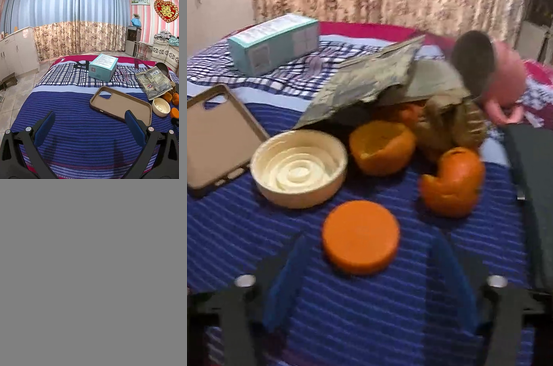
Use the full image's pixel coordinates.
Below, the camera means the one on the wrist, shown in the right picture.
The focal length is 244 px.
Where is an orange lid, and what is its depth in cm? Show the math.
Position in the image: (360, 236)
Opposite edges: (322, 240), (400, 235)
Apparent size = sqrt((400 - 322)^2 + (240 - 235)^2) = 78 px
Physical size: about 3.9 cm
Depth = focal length * physical size / apparent size = 244 * 3.9 / 78 = 12.2 cm
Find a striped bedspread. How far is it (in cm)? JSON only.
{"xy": [212, 210], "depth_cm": 13.0}
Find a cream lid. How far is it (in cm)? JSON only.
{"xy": [298, 173], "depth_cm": 15.6}
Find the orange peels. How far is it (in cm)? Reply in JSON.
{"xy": [452, 183], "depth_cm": 12.6}
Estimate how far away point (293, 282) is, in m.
0.090
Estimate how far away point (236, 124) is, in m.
0.193
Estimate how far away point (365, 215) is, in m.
0.125
